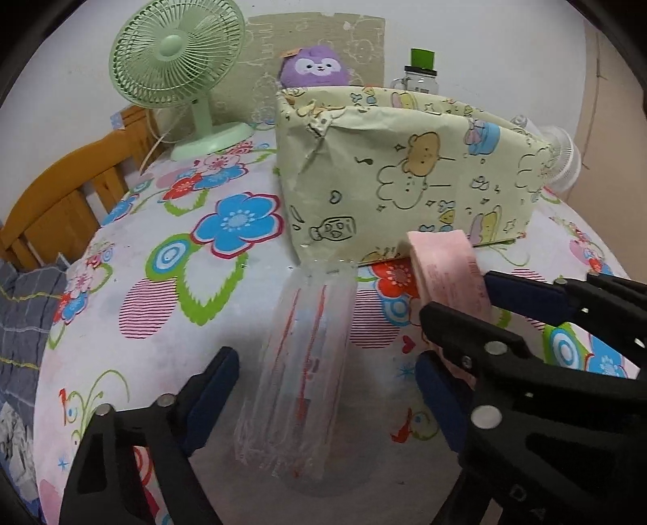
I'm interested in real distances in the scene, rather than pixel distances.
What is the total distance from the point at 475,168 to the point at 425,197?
37mm

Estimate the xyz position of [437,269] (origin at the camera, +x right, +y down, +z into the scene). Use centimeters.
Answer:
(5.7, -0.7, 11.8)

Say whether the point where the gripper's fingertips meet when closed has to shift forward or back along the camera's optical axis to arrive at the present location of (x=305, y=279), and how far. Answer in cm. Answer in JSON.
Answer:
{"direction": "forward", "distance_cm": 2.6}

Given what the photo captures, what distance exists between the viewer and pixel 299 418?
0.333 feet

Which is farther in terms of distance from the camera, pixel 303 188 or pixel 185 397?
pixel 303 188

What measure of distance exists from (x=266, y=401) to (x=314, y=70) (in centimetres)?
52.1

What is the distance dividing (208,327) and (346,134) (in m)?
0.125

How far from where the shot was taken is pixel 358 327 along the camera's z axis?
132mm

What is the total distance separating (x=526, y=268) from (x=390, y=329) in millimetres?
138

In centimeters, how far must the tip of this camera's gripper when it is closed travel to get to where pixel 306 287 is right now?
4.0

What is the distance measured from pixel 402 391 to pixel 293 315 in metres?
0.072

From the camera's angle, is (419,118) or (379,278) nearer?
(419,118)

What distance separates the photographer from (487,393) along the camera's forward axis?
0.166 feet

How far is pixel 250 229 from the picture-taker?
192mm

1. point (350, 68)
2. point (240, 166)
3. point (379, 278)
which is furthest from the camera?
point (350, 68)

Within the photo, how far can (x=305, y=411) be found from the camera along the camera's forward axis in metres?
0.104

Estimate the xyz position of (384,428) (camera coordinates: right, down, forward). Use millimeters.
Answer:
(27, 66, 97)

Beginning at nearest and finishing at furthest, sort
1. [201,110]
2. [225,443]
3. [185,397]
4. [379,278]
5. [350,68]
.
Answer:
[185,397], [225,443], [379,278], [201,110], [350,68]

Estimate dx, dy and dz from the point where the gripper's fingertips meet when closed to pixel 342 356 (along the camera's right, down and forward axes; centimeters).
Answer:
(0.8, 0.3, -0.9)

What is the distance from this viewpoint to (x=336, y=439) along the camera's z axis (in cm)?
9.5

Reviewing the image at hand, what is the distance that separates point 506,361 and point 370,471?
0.074 meters

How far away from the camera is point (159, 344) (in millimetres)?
126

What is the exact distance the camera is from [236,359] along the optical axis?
10.5 centimetres

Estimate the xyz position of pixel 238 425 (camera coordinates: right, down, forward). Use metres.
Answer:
(-0.041, 0.068, 0.098)

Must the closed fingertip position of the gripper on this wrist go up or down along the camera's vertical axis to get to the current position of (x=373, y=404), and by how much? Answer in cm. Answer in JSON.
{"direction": "down", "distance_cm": 2.2}

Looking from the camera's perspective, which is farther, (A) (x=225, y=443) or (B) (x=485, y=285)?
(B) (x=485, y=285)

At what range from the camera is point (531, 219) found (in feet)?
0.674
